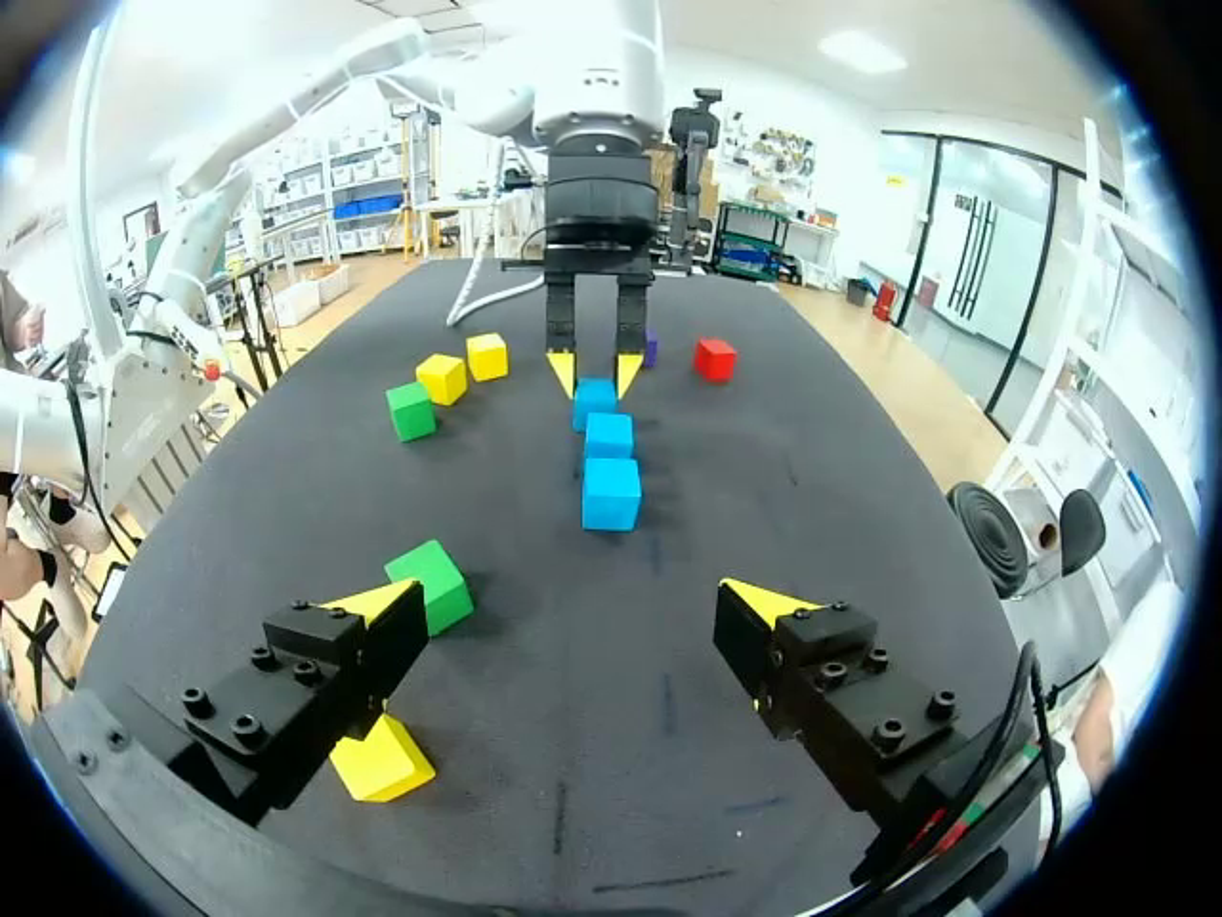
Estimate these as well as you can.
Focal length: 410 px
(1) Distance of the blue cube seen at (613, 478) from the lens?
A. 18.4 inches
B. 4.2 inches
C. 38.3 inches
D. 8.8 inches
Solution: D
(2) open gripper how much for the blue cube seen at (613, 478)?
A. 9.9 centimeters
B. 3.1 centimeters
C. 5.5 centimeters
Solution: B
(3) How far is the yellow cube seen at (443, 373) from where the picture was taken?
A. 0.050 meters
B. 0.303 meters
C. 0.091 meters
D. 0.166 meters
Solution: B
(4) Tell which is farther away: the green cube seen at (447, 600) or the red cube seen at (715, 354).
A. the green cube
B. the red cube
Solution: B
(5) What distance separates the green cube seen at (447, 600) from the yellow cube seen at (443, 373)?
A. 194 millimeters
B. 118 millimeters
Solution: A
